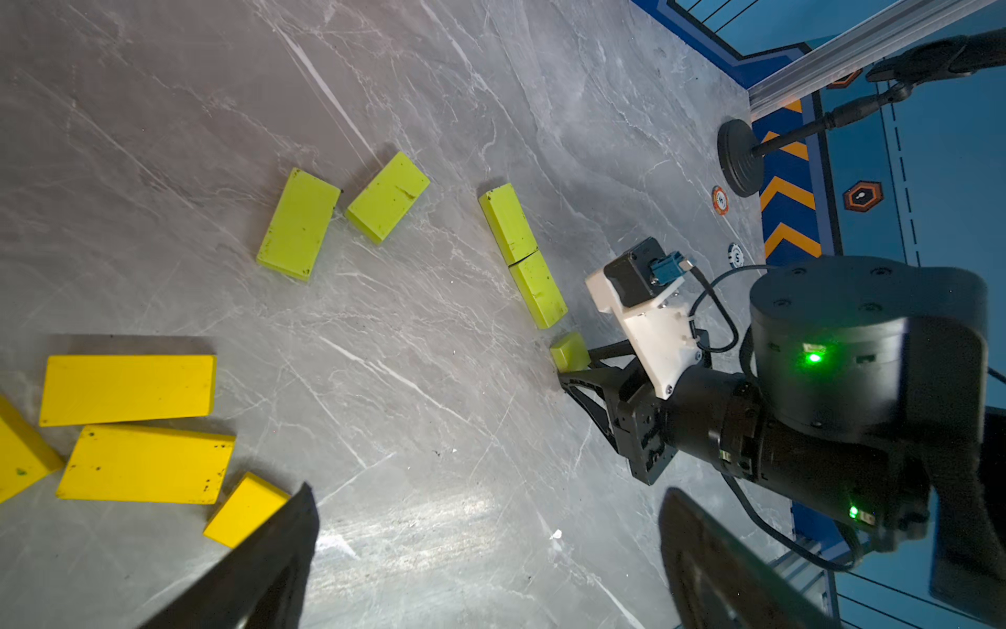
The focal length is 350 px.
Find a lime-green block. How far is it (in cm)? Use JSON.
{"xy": [291, 245], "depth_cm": 21.3}
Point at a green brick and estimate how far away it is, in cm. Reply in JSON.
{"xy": [501, 206], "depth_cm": 29.7}
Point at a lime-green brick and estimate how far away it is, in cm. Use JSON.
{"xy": [532, 276], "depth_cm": 30.6}
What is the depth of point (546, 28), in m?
0.37
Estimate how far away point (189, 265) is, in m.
0.20
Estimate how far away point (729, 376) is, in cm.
23.6
